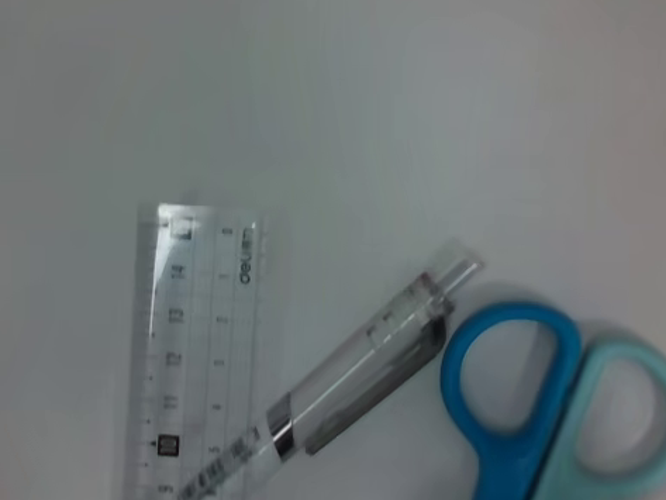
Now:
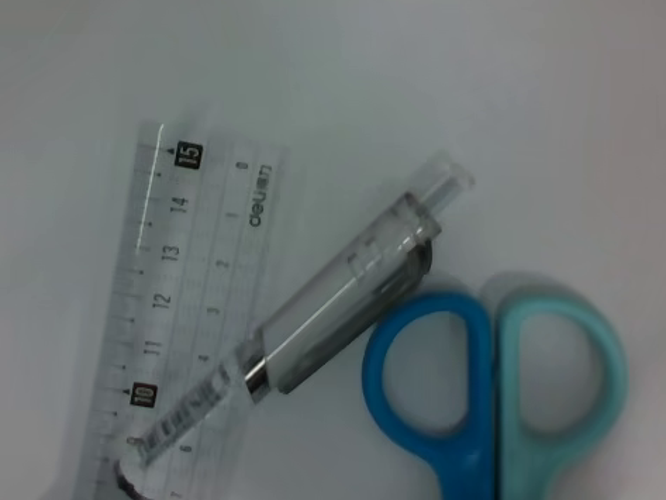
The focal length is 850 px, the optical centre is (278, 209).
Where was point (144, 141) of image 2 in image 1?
[143, 220]
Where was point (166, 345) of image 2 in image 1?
[182, 399]
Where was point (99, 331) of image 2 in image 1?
[126, 394]
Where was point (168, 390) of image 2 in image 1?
[189, 440]
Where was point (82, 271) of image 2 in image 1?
[107, 342]
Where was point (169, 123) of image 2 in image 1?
[165, 202]
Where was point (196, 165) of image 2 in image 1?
[188, 235]
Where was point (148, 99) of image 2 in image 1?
[145, 186]
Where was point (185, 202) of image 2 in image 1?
[182, 268]
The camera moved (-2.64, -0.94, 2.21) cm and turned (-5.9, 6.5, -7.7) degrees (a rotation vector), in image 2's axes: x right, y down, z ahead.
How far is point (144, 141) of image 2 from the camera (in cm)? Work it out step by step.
Same point in image 1: (143, 220)
Lens distortion: small
Without the rotation = (143, 220) rotated by (5.9, -6.5, 7.7) degrees = (47, 106)
Disparity in x = 47 − 144 = -97 px
Pixels from centre = 47 − 278 = -231 px
Depth = (focal length × move right − pixels from centre × move ahead) / disparity = (850 × (-2.64) − (-231) × 2.21) / (-97) = (-2244 − (-510.51)) / (-97) = -1733.49 / (-97) = 17.9 cm
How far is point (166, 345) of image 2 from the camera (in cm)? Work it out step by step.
Same point in image 1: (182, 399)
Lens distortion: small
Without the rotation = (182, 399) rotated by (5.9, -6.5, 7.7) degrees = (66, 291)
Disparity in x = 66 − 166 = -100 px
Pixels from centre = 66 − 278 = -212 px
Depth = (focal length × move right − pixels from centre × move ahead) / disparity = (850 × (-2.64) − (-212) × 2.21) / (-100) = (-2244 − (-468.52)) / (-100) = -1775.48 / (-100) = 17.8 cm
